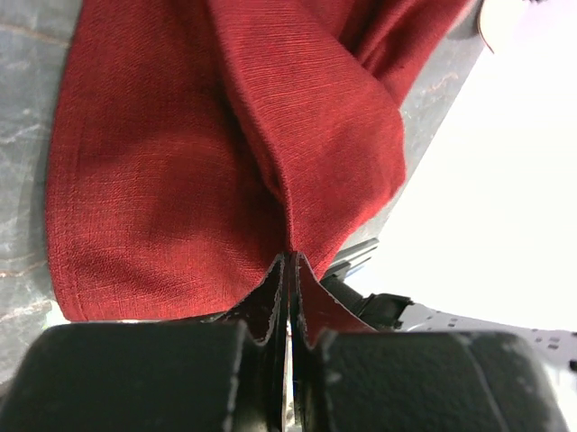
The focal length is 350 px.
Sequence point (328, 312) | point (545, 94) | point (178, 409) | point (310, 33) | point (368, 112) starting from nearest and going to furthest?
1. point (178, 409)
2. point (328, 312)
3. point (310, 33)
4. point (368, 112)
5. point (545, 94)

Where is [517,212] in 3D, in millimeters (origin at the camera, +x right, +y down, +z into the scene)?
(439, -9, 685)

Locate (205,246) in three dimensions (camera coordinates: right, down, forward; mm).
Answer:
(-45, 15, 181)

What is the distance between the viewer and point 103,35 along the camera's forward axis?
4.82 inches

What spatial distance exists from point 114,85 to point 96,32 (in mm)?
19

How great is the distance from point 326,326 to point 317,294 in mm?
22

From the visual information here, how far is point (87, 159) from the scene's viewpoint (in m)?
0.14

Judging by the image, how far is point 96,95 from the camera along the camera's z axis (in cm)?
13.1

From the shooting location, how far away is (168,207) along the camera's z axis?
16.7cm

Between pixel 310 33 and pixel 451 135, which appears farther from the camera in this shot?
pixel 451 135

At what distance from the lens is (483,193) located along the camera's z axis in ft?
2.32

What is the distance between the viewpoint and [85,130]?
133 mm

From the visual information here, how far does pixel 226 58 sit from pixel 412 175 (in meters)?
0.68

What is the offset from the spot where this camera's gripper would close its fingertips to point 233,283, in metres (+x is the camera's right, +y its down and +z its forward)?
(-0.032, 0.018, 0.045)

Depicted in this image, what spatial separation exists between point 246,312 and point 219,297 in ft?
0.38

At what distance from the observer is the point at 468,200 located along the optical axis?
722 mm

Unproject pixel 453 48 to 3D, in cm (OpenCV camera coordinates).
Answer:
(22.5, -23.9, 49.4)

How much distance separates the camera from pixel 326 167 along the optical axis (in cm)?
19.8

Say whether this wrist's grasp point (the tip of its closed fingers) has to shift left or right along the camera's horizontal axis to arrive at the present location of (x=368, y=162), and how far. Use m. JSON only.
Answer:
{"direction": "right", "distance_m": 0.048}

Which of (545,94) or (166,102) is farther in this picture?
(545,94)

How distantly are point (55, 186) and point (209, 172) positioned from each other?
0.07 m

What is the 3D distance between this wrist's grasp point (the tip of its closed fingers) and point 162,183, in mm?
69

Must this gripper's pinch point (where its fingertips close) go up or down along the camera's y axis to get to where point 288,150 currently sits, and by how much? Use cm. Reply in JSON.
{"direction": "up", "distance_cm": 5.2}

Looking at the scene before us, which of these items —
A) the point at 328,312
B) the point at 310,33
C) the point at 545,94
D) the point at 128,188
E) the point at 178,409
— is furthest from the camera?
the point at 545,94

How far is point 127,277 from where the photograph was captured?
163 mm

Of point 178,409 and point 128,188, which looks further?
point 128,188

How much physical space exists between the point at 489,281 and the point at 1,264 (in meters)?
0.79
